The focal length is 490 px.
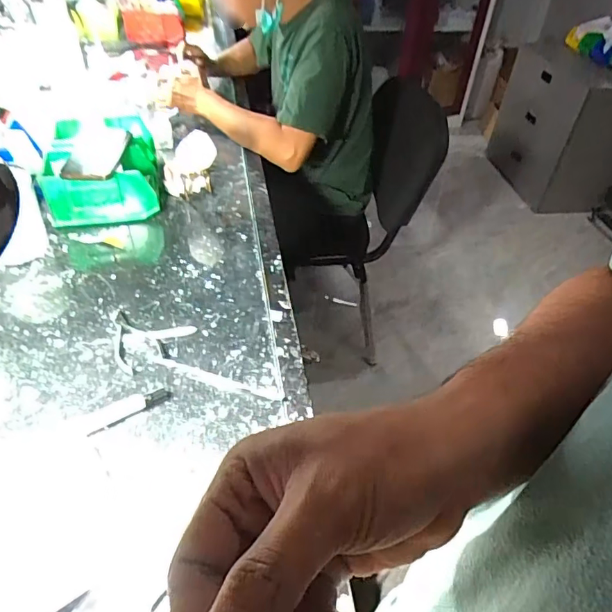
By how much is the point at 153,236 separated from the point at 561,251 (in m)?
1.673

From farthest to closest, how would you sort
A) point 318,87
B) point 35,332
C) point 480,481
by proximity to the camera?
point 318,87 → point 35,332 → point 480,481

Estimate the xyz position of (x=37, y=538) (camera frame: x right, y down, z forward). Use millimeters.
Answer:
(-245, 213, 448)

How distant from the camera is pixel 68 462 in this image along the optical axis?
19.63 inches

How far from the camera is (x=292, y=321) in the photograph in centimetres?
66.6

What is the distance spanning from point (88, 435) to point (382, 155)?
122.8cm

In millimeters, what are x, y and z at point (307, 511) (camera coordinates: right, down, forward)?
(0, 66, 157)

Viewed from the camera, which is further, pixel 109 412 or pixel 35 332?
pixel 35 332

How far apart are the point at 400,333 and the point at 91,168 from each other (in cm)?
104.4

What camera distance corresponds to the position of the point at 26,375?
576 mm

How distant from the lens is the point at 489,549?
211 mm

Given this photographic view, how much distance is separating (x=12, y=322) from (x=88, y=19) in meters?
1.271

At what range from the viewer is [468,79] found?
243.9 centimetres

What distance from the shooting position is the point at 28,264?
0.716 metres

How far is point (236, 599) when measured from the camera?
0.139m

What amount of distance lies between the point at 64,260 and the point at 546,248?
1.776m

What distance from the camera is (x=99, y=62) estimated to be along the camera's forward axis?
1.283 metres

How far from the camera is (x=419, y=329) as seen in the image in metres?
1.654

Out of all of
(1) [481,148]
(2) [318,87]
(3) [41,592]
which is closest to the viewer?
(3) [41,592]

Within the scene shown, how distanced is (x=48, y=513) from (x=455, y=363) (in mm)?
1290

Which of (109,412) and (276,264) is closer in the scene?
(109,412)

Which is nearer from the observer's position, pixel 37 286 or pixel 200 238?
pixel 37 286

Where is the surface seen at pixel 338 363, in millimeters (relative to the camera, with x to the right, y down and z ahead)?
(104, 187, 1578)
